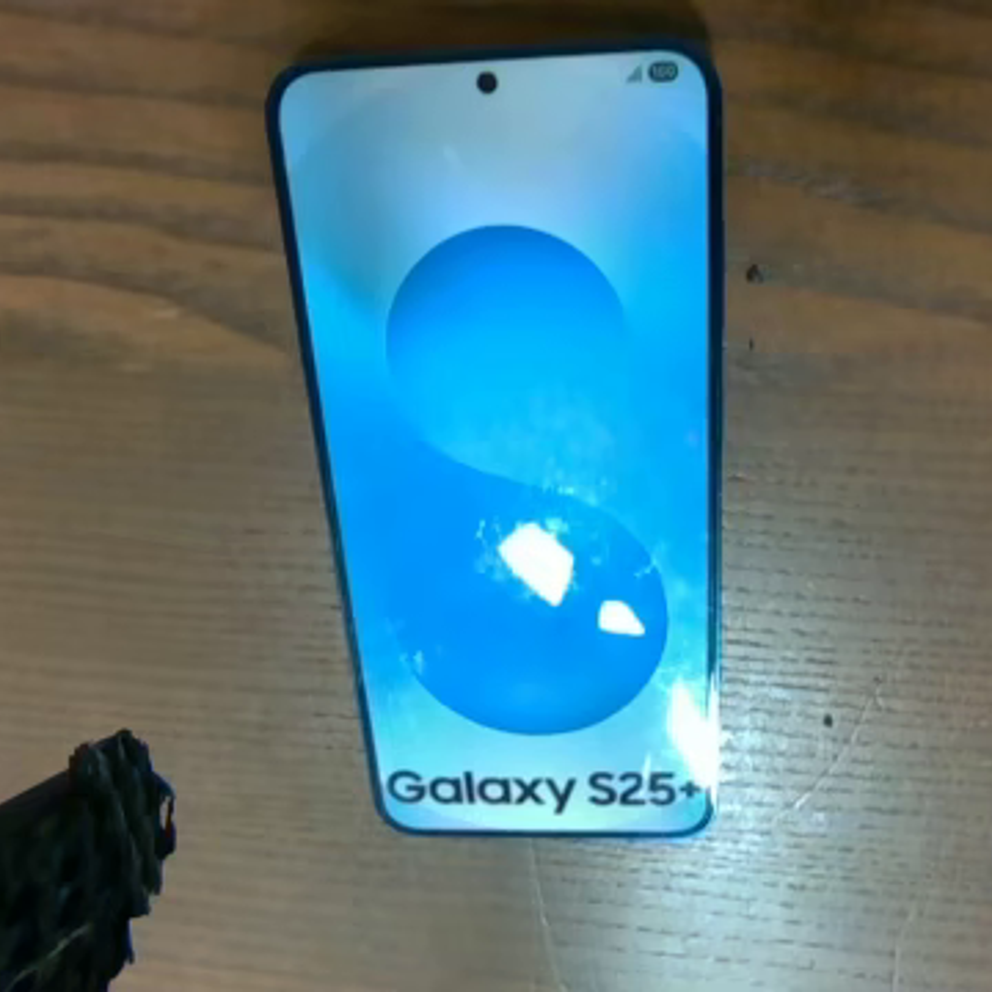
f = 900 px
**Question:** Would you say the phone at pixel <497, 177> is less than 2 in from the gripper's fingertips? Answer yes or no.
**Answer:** no

